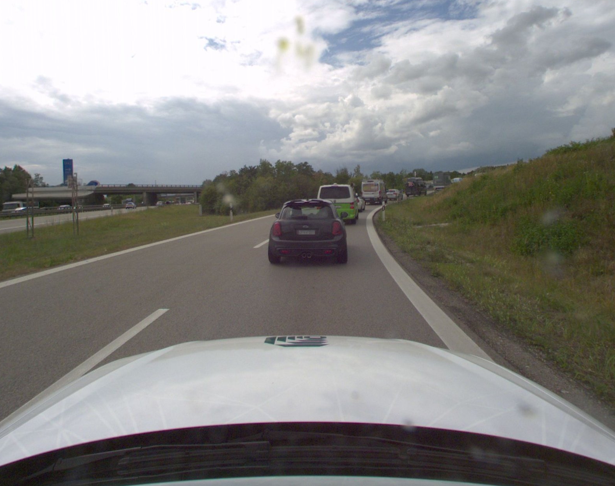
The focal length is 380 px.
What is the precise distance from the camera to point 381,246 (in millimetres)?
10887

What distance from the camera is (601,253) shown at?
8.21m

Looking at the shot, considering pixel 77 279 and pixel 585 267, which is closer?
pixel 77 279

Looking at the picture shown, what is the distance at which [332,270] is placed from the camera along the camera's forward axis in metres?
7.61

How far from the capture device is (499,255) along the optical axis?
438 inches

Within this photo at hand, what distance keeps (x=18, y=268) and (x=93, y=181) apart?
9.20m

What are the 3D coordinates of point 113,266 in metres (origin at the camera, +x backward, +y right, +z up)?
(-8.25, -4.28, -0.50)

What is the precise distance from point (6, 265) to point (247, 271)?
6.47 metres

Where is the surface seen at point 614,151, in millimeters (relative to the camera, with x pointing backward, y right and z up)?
(-12493, 9917, 2990)

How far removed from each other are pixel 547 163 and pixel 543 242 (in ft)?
27.4

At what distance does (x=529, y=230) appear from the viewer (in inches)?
407

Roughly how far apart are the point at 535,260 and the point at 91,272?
9885 mm

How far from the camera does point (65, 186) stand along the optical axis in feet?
52.6

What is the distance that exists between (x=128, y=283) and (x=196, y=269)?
1.47 metres

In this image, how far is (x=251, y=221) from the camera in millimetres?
21537

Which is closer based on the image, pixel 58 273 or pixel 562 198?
pixel 58 273

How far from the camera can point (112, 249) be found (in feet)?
34.8

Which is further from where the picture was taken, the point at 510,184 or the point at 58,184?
the point at 510,184

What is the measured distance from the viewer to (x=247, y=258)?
9.11 meters

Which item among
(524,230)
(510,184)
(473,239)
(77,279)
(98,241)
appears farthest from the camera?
(510,184)

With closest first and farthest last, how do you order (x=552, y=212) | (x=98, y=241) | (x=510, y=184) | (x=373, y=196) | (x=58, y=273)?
(x=58, y=273) < (x=552, y=212) < (x=98, y=241) < (x=510, y=184) < (x=373, y=196)

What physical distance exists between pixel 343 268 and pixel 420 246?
13.2 ft

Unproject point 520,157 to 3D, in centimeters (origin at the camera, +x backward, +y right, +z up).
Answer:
(-1896, 1055, 426)
